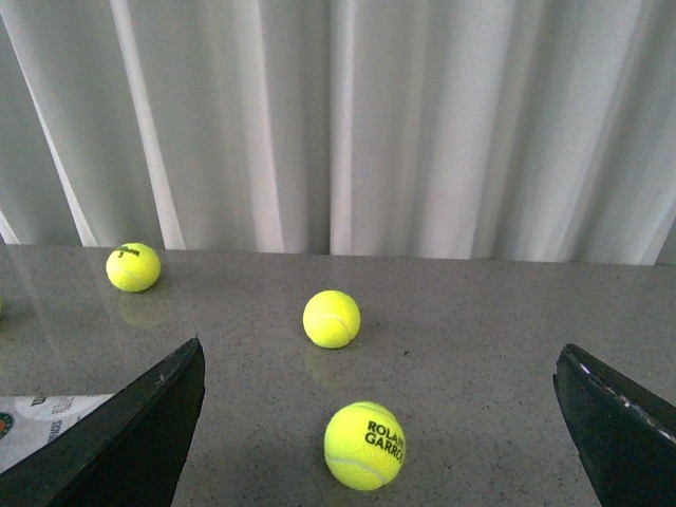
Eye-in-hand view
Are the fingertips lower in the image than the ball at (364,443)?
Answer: No.
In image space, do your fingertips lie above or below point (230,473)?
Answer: The fingertips appear above point (230,473) in the photo.
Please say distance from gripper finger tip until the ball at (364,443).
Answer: Looks like 26 centimeters.
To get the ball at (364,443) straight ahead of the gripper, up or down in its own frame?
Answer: Move the gripper down.
